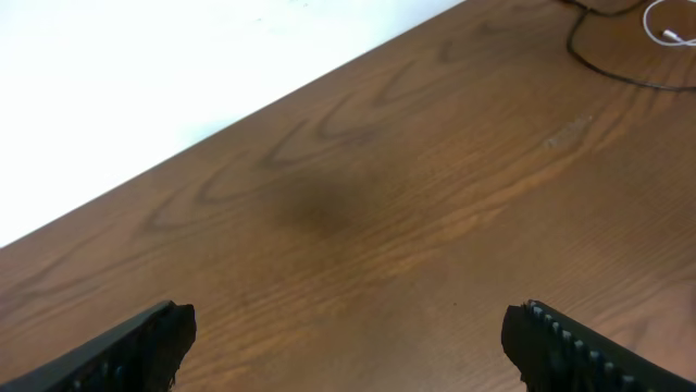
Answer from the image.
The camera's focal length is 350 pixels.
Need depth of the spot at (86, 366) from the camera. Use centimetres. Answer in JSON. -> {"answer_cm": 6.2}
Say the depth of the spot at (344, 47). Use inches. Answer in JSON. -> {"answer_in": 22.8}
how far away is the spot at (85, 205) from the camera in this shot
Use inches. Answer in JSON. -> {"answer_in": 21.8}
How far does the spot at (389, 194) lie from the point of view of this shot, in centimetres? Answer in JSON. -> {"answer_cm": 48.7}
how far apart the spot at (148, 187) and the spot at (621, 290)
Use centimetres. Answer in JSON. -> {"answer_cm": 65.2}
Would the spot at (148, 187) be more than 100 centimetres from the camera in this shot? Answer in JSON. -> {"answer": false}
